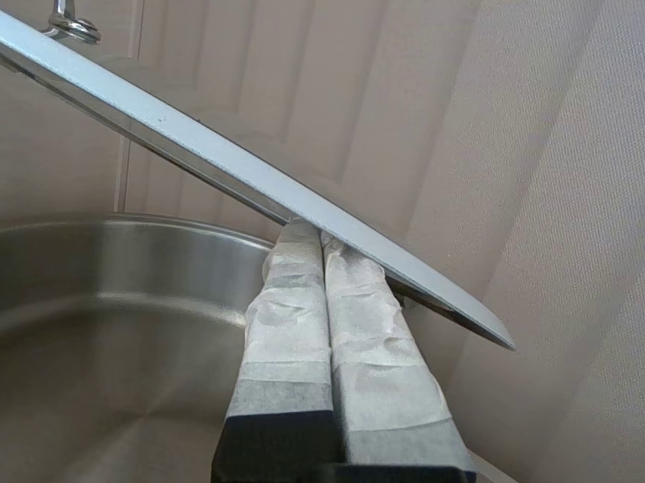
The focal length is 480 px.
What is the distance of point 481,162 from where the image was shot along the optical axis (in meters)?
0.363

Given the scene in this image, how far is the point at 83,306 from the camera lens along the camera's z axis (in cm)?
38.4

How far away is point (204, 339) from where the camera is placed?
1.292 feet

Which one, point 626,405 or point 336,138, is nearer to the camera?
point 626,405

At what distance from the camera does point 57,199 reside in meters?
0.609

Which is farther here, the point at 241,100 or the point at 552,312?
the point at 241,100

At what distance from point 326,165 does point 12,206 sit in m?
0.410

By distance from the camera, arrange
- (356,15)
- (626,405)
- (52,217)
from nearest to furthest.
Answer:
(626,405) → (52,217) → (356,15)

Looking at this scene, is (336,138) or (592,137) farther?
(336,138)

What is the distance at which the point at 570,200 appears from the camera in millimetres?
327

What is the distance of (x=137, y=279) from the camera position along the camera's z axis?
40.6 cm

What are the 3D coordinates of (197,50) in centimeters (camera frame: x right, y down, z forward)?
(-15.1, -22.9, 56.0)

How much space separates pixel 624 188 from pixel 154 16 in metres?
0.569

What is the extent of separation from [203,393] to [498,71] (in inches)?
12.56

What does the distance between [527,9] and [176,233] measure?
314mm

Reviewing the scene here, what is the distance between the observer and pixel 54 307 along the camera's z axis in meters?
0.369

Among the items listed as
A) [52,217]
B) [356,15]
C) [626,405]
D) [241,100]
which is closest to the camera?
[626,405]

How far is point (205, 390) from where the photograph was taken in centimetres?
35.1

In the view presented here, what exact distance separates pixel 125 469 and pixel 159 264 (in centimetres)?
18.1

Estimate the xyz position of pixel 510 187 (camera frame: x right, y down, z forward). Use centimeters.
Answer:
(13.3, -3.8, 35.1)

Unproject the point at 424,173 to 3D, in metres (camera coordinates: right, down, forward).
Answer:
(0.081, -0.054, 0.391)

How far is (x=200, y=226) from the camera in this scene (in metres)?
0.408
